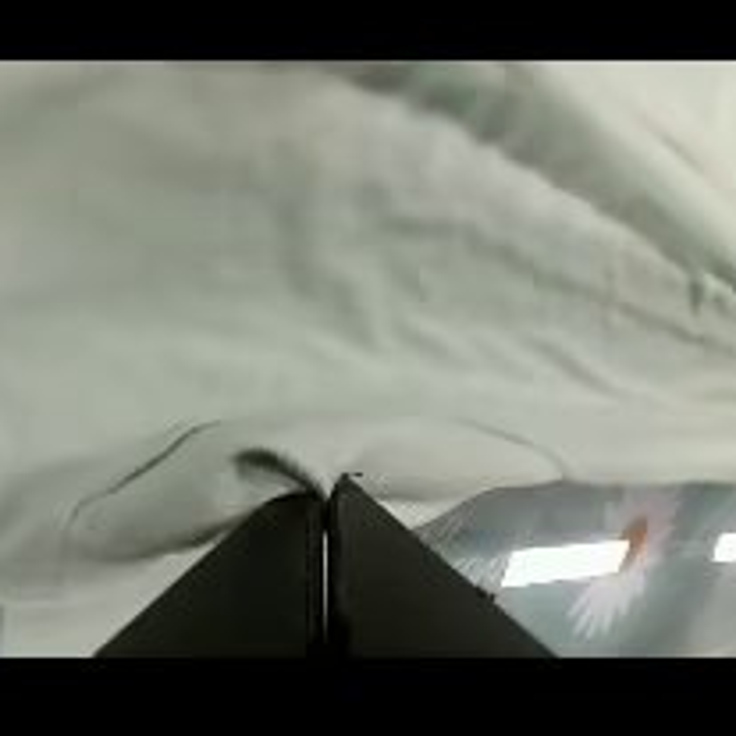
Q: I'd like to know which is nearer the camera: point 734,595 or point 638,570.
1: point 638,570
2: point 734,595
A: 1
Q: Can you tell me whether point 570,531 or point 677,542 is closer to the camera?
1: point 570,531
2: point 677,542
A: 1
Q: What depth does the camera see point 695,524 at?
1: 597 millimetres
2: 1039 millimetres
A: 1
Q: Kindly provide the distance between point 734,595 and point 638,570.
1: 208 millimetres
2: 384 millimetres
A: 1
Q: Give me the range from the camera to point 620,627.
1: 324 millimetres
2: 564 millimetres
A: 2
